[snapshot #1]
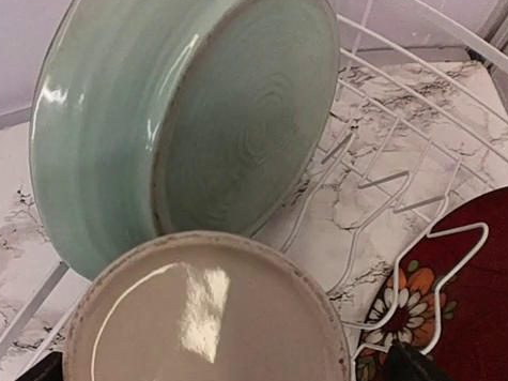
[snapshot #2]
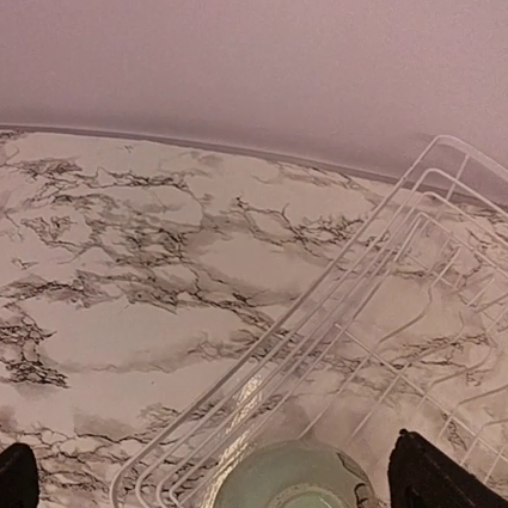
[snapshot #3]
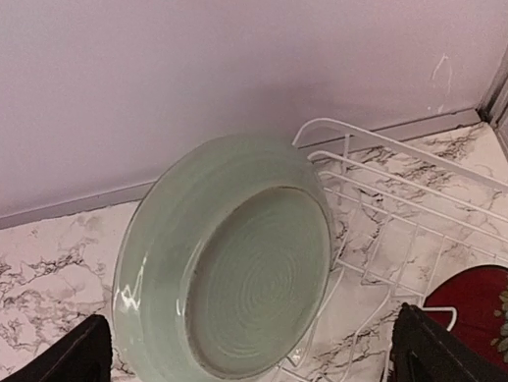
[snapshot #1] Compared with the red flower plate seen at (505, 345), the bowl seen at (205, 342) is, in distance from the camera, closer.
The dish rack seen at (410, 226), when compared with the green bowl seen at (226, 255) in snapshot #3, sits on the right.
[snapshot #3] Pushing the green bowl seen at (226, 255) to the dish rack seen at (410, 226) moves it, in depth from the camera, farther
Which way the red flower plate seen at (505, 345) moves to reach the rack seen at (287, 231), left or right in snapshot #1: left.
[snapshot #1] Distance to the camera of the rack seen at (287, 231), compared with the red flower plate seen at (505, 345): farther.
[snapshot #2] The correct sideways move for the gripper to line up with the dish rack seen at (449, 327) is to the right.
